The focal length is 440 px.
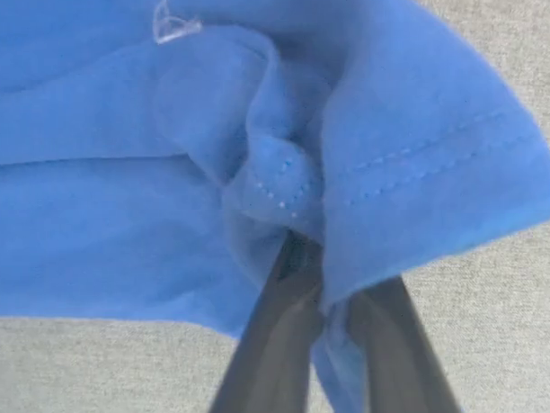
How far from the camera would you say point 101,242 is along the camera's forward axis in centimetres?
15.7

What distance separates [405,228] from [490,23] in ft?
0.312

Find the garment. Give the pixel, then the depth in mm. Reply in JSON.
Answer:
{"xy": [12, 120], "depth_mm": 136}

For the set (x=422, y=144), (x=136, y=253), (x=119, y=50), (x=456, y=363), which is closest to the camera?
(x=422, y=144)

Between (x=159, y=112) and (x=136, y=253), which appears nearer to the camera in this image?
(x=159, y=112)

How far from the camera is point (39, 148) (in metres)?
0.140

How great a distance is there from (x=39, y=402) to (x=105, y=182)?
107 mm

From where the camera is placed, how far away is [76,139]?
5.46 inches

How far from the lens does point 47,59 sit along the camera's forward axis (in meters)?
0.133

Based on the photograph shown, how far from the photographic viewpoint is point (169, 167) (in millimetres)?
144

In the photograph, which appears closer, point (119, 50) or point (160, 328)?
point (119, 50)

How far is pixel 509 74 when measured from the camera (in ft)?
0.455

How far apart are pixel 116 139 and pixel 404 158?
3.61 inches

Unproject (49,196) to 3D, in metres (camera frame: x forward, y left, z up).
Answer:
(0.148, 0.071, 0.003)

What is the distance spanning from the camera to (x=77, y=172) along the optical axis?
145 millimetres

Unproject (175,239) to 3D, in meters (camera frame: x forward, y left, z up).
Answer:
(0.156, 0.033, -0.011)

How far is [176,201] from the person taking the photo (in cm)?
14.8
